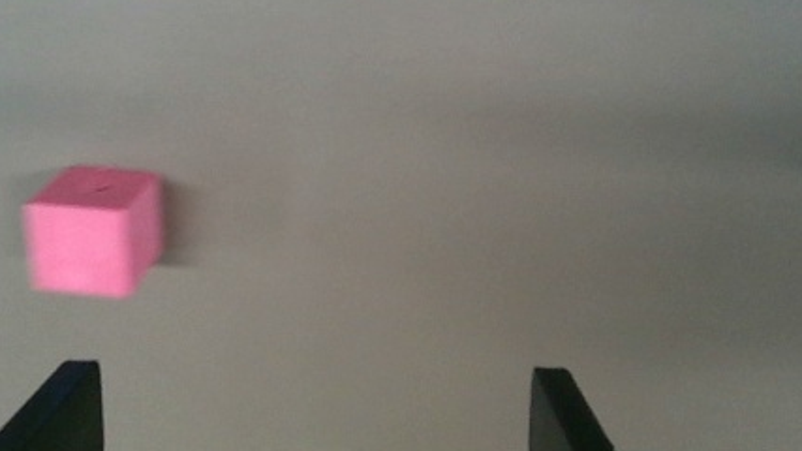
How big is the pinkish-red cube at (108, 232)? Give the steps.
True size ≈ 8.6 cm
Opposite edges: (26, 226), (162, 236)
Size in pixels = √((162 - 26)² + (236 - 226)²) = 136 px
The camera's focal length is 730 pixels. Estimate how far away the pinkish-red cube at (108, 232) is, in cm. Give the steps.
Distance from the camera = focal length · true size / size in pixels = 730 · 8.6 / 136 = 46.2 cm
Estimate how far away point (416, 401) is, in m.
0.527
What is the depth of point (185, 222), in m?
0.492
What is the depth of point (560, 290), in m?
0.490
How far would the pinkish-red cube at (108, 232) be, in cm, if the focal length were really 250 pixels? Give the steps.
Distance from the camera = focal length · true size / size in pixels = 250 · 8.6 / 136 = 15.8 cm
